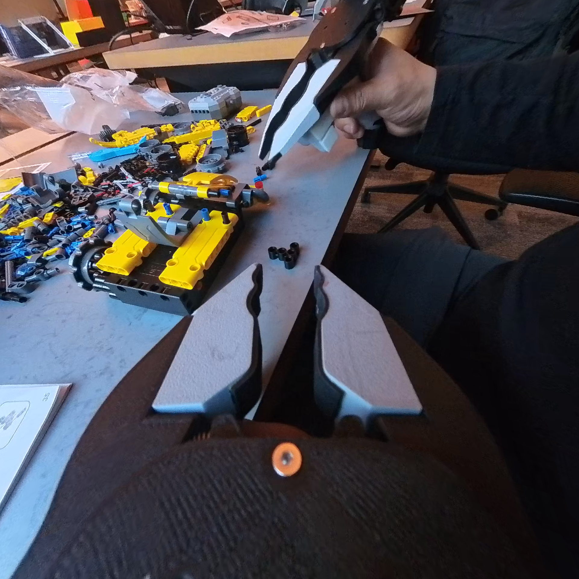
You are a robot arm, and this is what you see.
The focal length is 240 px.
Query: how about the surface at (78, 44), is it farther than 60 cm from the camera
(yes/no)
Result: Yes.
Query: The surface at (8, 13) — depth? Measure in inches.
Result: 47.6 in.
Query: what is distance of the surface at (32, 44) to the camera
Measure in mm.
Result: 1321 mm.
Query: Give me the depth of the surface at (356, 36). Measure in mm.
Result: 209 mm.
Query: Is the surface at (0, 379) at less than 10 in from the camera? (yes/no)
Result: Yes.
